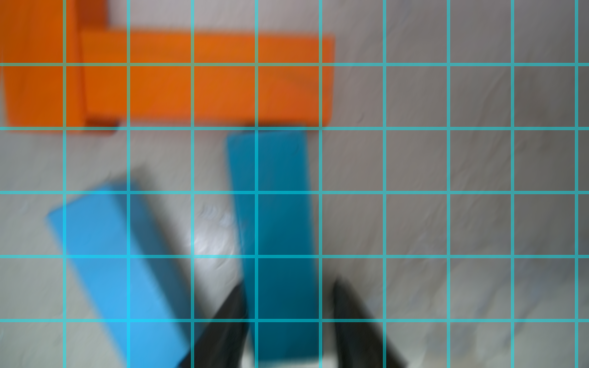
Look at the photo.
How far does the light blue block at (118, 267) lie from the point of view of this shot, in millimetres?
I'd estimate 81 mm.
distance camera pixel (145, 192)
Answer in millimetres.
It's roughly 94 mm from the lens.
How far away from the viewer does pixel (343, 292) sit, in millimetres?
87 mm.
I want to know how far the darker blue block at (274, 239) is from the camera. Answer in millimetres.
The darker blue block at (274, 239) sits about 78 mm away.
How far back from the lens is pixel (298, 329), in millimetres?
It's roughly 81 mm from the lens.
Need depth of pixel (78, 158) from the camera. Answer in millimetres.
About 92 mm.
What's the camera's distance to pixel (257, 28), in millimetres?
I'd estimate 85 mm.
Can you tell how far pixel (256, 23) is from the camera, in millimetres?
About 85 mm.
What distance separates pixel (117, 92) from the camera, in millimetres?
I'd say 76 mm.
